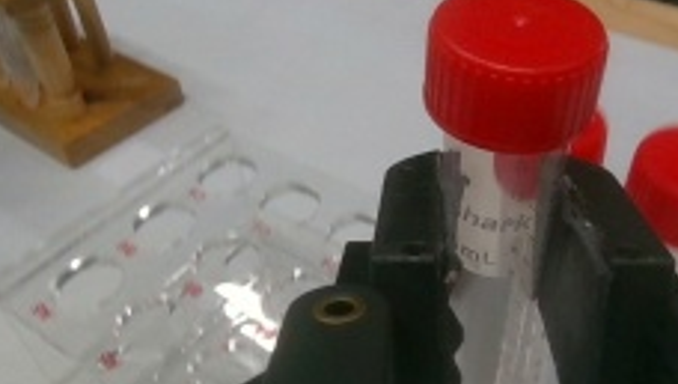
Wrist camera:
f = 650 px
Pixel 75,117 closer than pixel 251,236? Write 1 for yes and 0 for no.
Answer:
0
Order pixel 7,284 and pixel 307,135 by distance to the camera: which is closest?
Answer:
pixel 7,284
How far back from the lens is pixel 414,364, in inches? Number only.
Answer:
3.1
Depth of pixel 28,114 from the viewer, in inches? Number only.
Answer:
13.2
